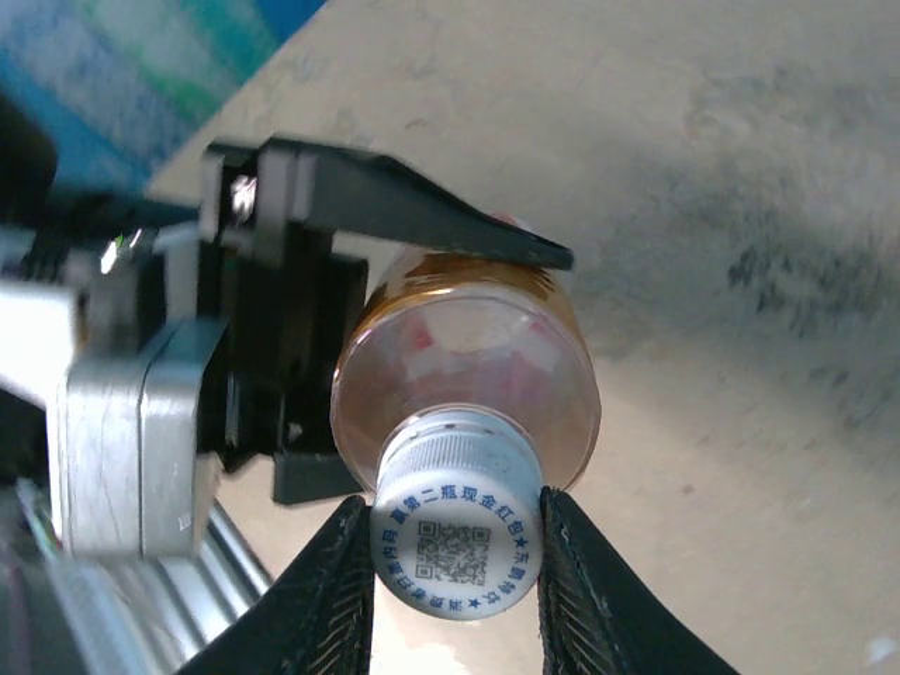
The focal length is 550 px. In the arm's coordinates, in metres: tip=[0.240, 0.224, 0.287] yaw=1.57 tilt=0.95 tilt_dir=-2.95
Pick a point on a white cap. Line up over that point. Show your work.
White cap: at (457, 553)
Where the gripper would land: (458, 522)
Error right in the picture: about 0.001 m
Error up in the picture: about -0.006 m
Picture right, in the arm's axes = (cos(yaw), sin(yaw)) = (cos(1.57), sin(1.57)) = (0.001, 1.000)
Picture up, in the arm's axes = (-sin(yaw), cos(yaw)) = (-1.000, 0.001)
Move = error right * picture right + error up * picture up = 0.001 * (0.001, 1.000) + (-0.006) * (-1.000, 0.001) = (0.006, 0.001) m
New position = tip + move = (0.240, 0.224) + (0.006, 0.001) = (0.246, 0.225) m
Length of the move = sqrt(0.006^2 + 0.001^2) = 0.006 m
Lined up before the move (within 0.02 m)? 0.006 < 0.02, so yes
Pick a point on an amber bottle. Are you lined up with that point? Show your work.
Amber bottle: at (471, 359)
Where the gripper would land: (458, 522)
Error right in the picture: about -0.002 m
Error up in the picture: about 0.038 m
Picture right, in the arm's axes = (cos(yaw), sin(yaw)) = (cos(1.57), sin(1.57)) = (0.001, 1.000)
Picture up, in the arm's axes = (-sin(yaw), cos(yaw)) = (-1.000, 0.001)
Move = error right * picture right + error up * picture up = -0.002 * (0.001, 1.000) + 0.038 * (-1.000, 0.001) = (-0.038, -0.002) m
New position = tip + move = (0.240, 0.224) + (-0.038, -0.002) = (0.202, 0.222) m
Length of the move = sqrt((-0.038)^2 + (-0.002)^2) = 0.038 m
Lined up (within 0.02 m)? 0.038 >= 0.02, so no
